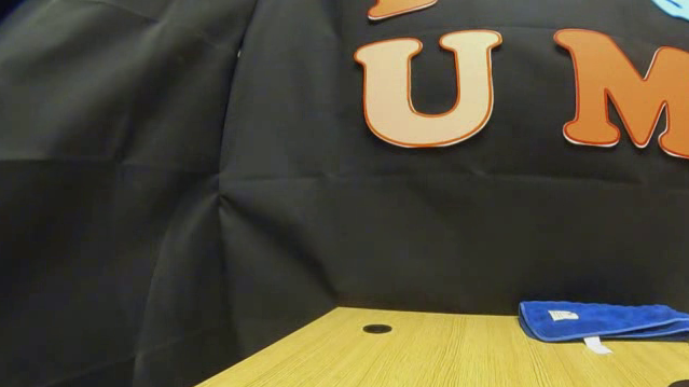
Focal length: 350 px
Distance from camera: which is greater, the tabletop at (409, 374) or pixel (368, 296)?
pixel (368, 296)

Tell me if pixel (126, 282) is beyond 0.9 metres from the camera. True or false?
false

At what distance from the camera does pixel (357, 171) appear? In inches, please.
29.3 inches

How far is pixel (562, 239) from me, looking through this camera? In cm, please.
57.2 centimetres

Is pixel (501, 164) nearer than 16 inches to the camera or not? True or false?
false

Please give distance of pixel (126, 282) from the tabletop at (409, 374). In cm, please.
46.8 centimetres

